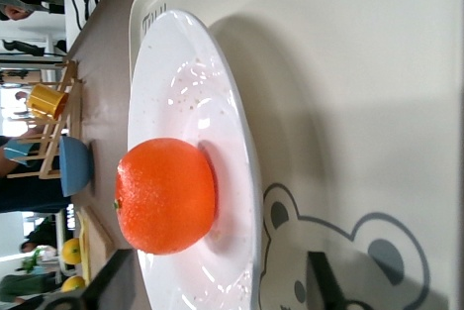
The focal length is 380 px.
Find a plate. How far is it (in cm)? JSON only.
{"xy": [202, 287], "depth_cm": 26.2}
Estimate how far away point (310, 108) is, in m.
0.176
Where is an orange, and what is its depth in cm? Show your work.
Location: (164, 183)
Opposite edges: (165, 138), (165, 253)
Span in pixels = 253 - 138 = 115 px
Actual span ~ 7.2 cm
Distance from the camera = focal length * actual span / span in pixels = 380 * 7.2 / 115 = 23.8 cm
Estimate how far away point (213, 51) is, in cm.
18.3
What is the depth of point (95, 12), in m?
0.687
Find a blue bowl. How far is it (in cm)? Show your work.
Location: (74, 155)
Opposite edges: (74, 138), (78, 190)
Span in pixels = sqrt((78 - 74)**2 + (190 - 138)**2) = 52 px
Actual span ~ 11.4 cm
Distance from the camera = focal length * actual span / span in pixels = 380 * 11.4 / 52 = 83.3 cm
